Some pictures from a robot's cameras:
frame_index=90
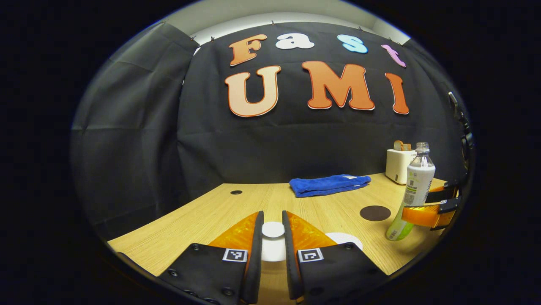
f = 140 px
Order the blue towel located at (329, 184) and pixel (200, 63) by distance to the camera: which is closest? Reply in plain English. Going with the blue towel located at (329, 184).
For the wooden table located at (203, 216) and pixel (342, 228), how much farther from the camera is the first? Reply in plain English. I'd say 0.096 m.
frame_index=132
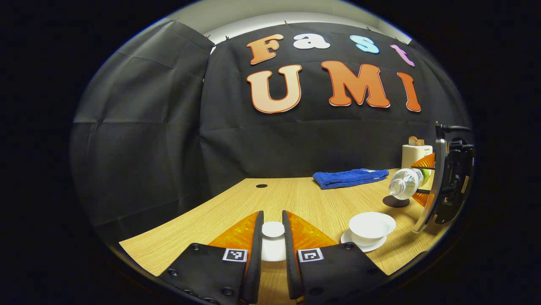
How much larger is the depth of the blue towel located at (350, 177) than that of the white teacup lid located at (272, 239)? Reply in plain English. 0.424 m farther.
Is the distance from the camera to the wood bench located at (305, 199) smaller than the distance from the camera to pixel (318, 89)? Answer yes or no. yes
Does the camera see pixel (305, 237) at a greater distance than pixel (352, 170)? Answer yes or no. no
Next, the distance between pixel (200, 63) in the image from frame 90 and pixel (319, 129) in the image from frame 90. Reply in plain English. Roughly 0.910 m in a straight line.
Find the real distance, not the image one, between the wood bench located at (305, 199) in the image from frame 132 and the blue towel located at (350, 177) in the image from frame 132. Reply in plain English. About 0.246 m apart.
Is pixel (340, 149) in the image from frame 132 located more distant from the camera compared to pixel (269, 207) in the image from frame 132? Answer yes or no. yes
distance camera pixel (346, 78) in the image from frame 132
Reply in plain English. Estimated at 0.532 m.
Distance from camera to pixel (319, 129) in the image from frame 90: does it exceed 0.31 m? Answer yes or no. yes
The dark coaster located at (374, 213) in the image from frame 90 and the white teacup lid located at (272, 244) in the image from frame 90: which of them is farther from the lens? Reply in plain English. The dark coaster is the farther one.
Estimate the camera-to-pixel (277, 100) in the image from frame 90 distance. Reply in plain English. 0.611 m from the camera.
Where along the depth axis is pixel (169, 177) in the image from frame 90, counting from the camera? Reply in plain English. I'd estimate 0.563 m.
